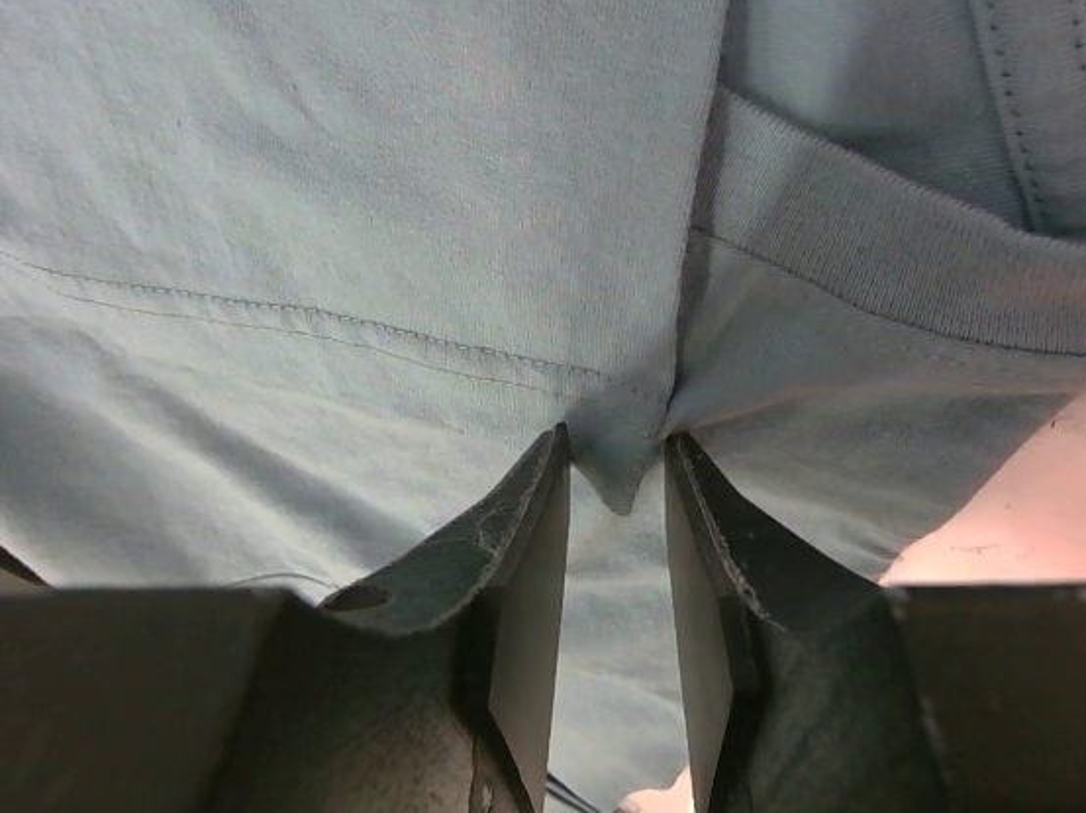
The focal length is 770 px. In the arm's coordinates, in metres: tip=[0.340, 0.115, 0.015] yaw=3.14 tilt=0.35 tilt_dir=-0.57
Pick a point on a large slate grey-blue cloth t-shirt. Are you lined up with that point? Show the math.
Large slate grey-blue cloth t-shirt: pixel (816, 171)
Where the gripper would land: (613, 451)
Offset right in the picture ≈ 0.030 m
Offset up in the picture ≈ 0.062 m
Picture right, in the arm's axes = (cos(yaw), sin(yaw)) = (cos(3.14), sin(3.14)) = (-1.000, 0.002)
Picture up, in the arm's axes = (-sin(yaw), cos(yaw)) = (-0.002, -1.000)
Move = offset right × picture right + offset up × picture up = 0.030 × (-1.000, 0.002) + 0.062 × (-0.002, -1.000) = (-0.030, -0.062) m
Target = tip + move = (0.340, 0.115) + (-0.030, -0.062) = (0.310, 0.053) m
Length of the move = √((-0.030)² + (-0.062)²) = 0.069 m
Lined up (within 0.02 m)? 0.069 ≥ 0.02, so no
